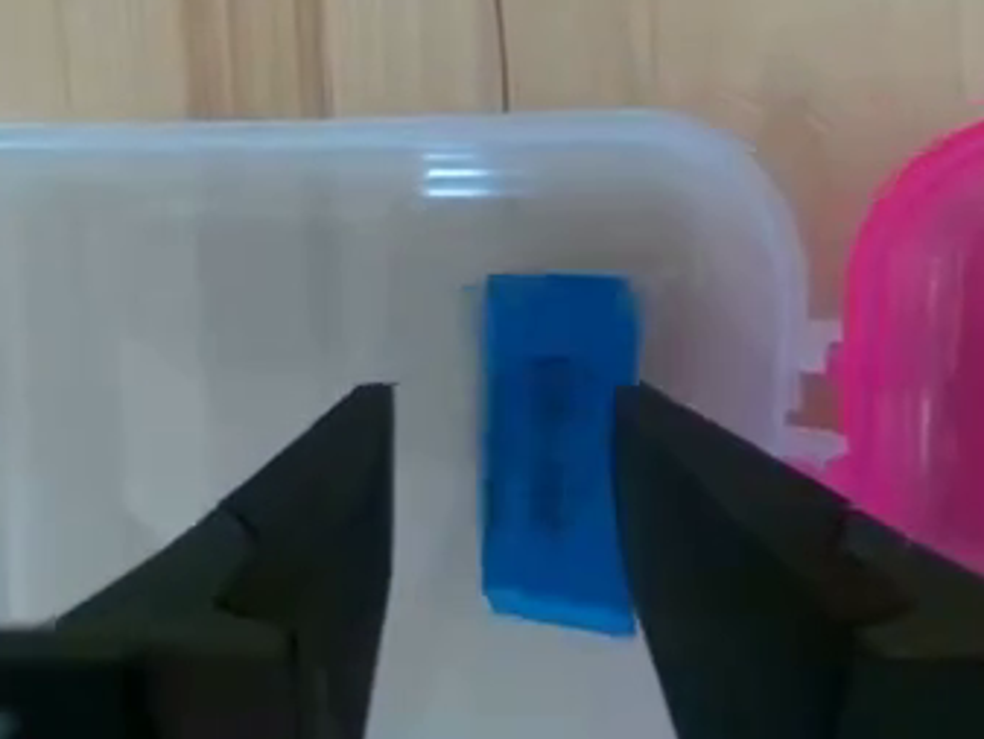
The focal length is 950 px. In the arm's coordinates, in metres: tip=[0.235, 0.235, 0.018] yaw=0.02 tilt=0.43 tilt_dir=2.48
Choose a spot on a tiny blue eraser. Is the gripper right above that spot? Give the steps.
Tiny blue eraser: at (553, 448)
Where the gripper would land: (534, 393)
Error right in the picture: about 0.003 m
Error up in the picture: about -0.007 m
Picture right, in the arm's axes = (cos(yaw), sin(yaw)) = (cos(0.02), sin(0.02)) = (1.000, 0.020)
Picture up, in the arm's axes = (-sin(yaw), cos(yaw)) = (-0.020, 1.000)
Move = error right * picture right + error up * picture up = 0.003 * (1.000, 0.020) + (-0.007) * (-0.020, 1.000) = (0.003, -0.007) m
Target = tip + move = (0.235, 0.235) + (0.003, -0.007) = (0.238, 0.228) m
Length of the move = sqrt(0.003^2 + (-0.007)^2) = 0.008 m
Lined up (within 0.02 m)? 0.008 < 0.02, so yes
